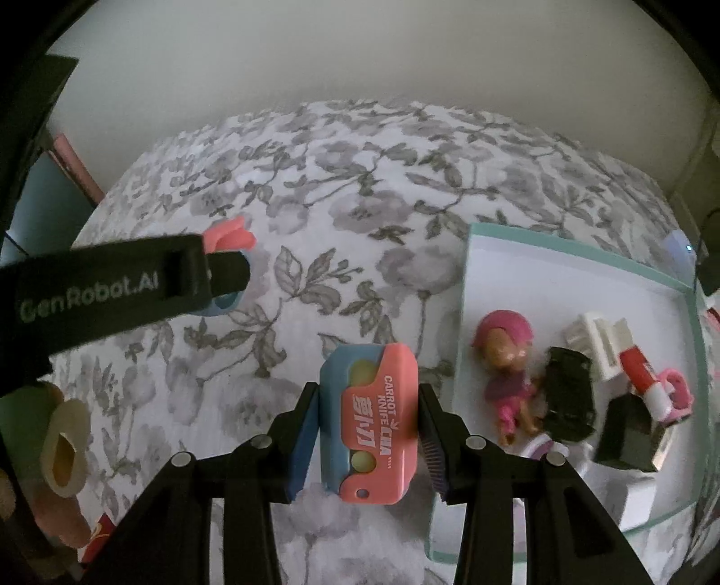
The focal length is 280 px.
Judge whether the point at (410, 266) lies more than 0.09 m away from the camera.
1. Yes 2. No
1. Yes
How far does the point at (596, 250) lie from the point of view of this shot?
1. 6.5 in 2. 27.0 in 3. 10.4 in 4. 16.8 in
1. 6.5 in
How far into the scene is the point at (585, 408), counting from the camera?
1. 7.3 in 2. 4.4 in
2. 4.4 in
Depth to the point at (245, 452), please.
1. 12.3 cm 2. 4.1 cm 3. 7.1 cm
3. 7.1 cm
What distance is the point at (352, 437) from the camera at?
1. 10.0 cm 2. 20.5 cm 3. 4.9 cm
1. 10.0 cm
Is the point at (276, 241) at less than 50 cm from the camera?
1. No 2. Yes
2. Yes
